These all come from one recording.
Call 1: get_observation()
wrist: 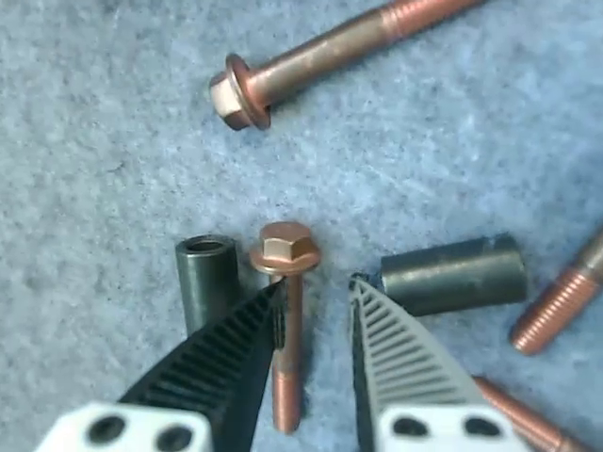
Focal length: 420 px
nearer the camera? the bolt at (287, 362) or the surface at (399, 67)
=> The surface at (399, 67)
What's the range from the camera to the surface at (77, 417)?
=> About 74 millimetres
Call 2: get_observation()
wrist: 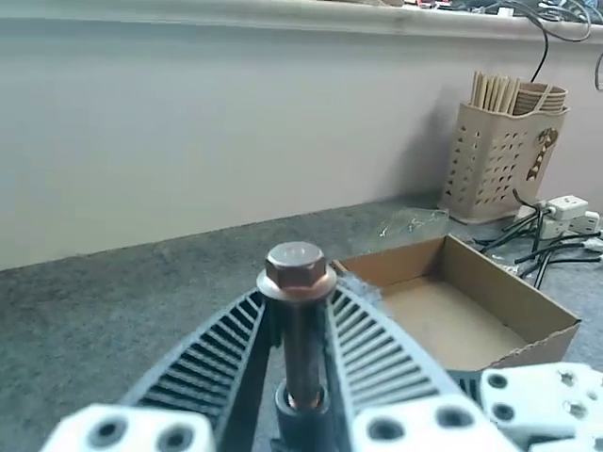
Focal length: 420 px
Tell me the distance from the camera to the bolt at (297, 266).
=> About 105 millimetres
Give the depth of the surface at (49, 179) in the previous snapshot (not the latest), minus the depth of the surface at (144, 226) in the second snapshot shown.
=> -347 millimetres
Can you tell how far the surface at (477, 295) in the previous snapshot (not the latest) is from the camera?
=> About 109 millimetres
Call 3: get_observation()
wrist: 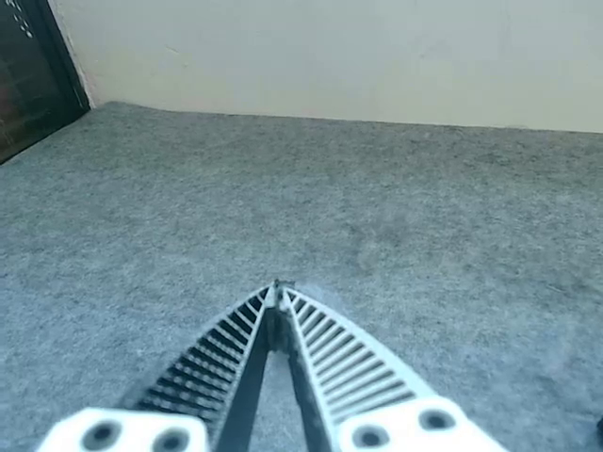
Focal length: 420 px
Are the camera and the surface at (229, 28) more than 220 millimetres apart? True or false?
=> True
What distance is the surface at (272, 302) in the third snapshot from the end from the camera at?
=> About 118 millimetres
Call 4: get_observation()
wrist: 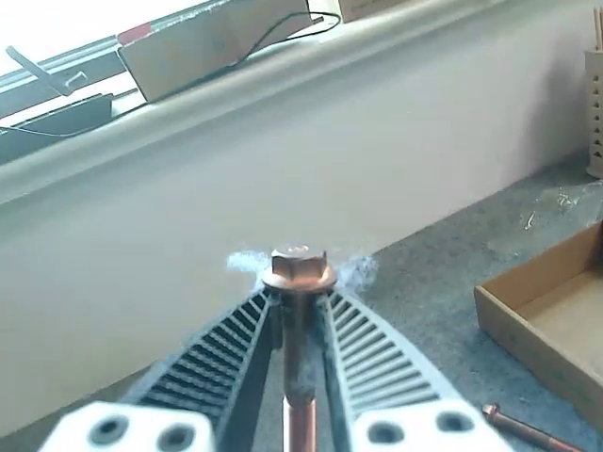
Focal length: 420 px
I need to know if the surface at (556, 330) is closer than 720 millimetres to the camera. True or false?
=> True
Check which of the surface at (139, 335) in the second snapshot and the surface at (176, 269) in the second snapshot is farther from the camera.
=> The surface at (176, 269) in the second snapshot
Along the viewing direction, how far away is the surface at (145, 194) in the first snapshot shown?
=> About 138 millimetres
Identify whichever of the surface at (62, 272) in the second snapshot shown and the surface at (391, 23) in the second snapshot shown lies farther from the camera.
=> The surface at (391, 23) in the second snapshot shown
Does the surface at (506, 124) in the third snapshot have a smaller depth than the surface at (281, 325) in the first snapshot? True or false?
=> False
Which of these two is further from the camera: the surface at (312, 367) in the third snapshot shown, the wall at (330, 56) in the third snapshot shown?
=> The wall at (330, 56) in the third snapshot shown
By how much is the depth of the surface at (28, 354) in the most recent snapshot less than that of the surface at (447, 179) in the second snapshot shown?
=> 171 millimetres
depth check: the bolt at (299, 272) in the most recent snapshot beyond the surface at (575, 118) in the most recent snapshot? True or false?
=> False
